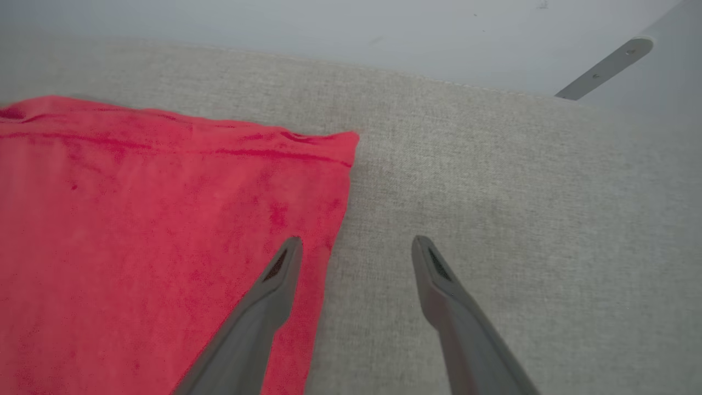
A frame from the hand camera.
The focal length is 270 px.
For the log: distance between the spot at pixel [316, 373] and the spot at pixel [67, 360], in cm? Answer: roughly 12.6cm
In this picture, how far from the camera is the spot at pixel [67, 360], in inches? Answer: roughly 5.1in
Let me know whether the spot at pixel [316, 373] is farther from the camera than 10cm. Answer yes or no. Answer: yes
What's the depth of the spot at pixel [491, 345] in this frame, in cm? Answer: roughly 6.5cm
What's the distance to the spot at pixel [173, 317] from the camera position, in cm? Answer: roughly 13.9cm
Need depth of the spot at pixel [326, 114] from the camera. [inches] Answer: roughly 6.8in
